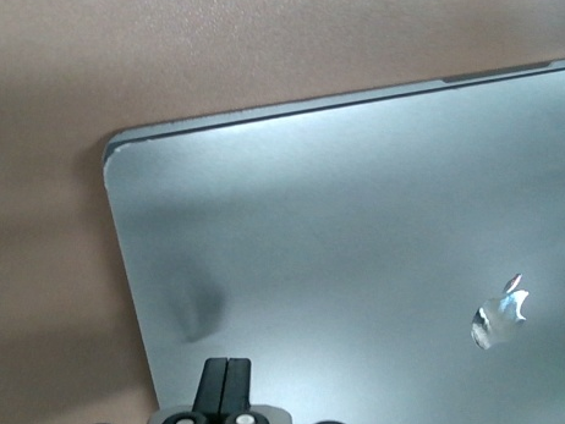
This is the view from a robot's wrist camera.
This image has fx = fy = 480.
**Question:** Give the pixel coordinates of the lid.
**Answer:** 378,238

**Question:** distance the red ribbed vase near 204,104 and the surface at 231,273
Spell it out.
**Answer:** No red ribbed vase visible.

